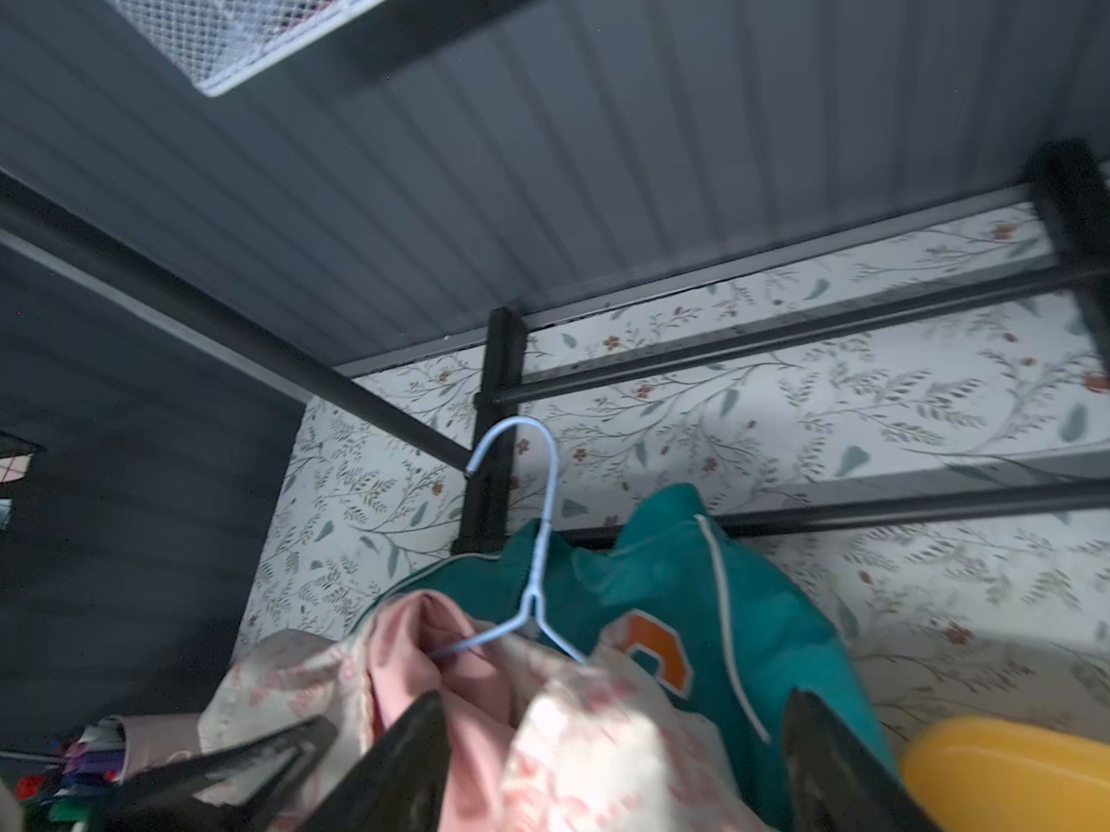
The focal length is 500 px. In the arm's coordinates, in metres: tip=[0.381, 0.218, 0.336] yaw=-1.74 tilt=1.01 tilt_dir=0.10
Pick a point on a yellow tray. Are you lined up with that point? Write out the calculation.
Yellow tray: at (1068, 812)
Where the gripper would land if lowered straight down: (803, 722)
Offset right in the picture ~ 0.140 m
Offset up in the picture ~ -0.042 m
Picture right, in the arm's axes = (cos(yaw), sin(yaw)) = (cos(-1.74), sin(-1.74)) = (-0.168, -0.986)
Picture up, in the arm's axes = (-sin(yaw), cos(yaw)) = (0.986, -0.168)
Move = offset right * picture right + offset up * picture up = 0.140 * (-0.168, -0.986) + (-0.042) * (0.986, -0.168) = (-0.065, -0.131) m
Target = tip + move = (0.381, 0.218) + (-0.065, -0.131) = (0.316, 0.087) m
Length of the move = sqrt((-0.065)**2 + (-0.131)**2) = 0.146 m
Lined up (within 0.02 m)? 0.146 >= 0.02, so no
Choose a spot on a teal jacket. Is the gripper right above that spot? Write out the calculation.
Teal jacket: at (653, 578)
Where the gripper would land if lowered straight down: (803, 722)
Offset right in the picture ~ -0.065 m
Offset up in the picture ~ 0.073 m
Picture right, in the arm's axes = (cos(yaw), sin(yaw)) = (cos(-1.74), sin(-1.74)) = (-0.168, -0.986)
Picture up, in the arm's axes = (-sin(yaw), cos(yaw)) = (0.986, -0.168)
Move = offset right * picture right + offset up * picture up = -0.065 * (-0.168, -0.986) + 0.073 * (0.986, -0.168) = (0.083, 0.052) m
Target = tip + move = (0.381, 0.218) + (0.083, 0.052) = (0.464, 0.270) m
Length of the move = sqrt(0.083**2 + 0.052**2) = 0.098 m
Lined up (within 0.02 m)? 0.098 >= 0.02, so no
